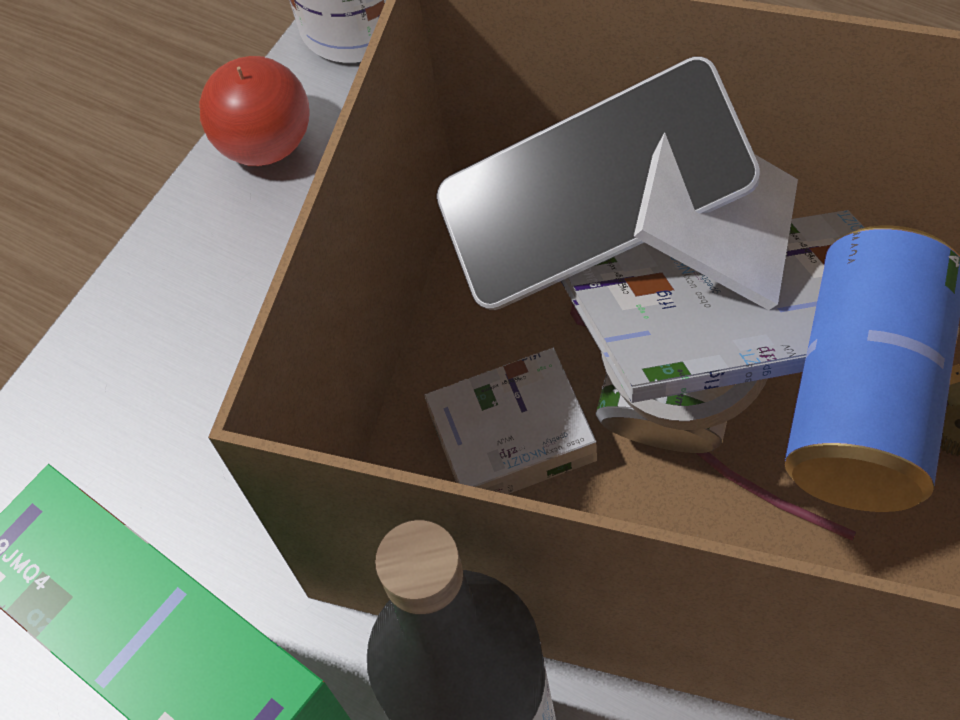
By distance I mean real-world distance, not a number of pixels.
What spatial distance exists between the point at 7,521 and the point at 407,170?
318mm

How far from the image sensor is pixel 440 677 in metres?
0.560

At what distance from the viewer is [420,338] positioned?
89.3cm

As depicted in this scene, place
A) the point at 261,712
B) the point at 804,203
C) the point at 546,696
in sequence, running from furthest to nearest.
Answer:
the point at 804,203, the point at 546,696, the point at 261,712

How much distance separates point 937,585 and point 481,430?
10.77 inches

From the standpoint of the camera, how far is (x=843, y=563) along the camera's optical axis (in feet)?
2.608

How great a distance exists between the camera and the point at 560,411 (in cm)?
82.7

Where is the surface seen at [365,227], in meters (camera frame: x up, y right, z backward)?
(0.073, -0.063, -0.770)

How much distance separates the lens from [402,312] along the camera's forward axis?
875 millimetres

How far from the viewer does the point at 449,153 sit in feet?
2.973

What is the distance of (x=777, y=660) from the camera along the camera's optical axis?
67.8cm

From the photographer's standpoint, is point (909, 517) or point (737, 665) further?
point (909, 517)

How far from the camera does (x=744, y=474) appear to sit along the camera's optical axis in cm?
82.7

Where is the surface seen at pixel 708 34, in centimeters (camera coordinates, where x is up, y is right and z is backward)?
(17.3, 12.2, -74.2)

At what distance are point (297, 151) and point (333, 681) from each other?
381 mm

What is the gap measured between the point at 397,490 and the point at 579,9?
11.62 inches

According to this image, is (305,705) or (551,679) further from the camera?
(551,679)
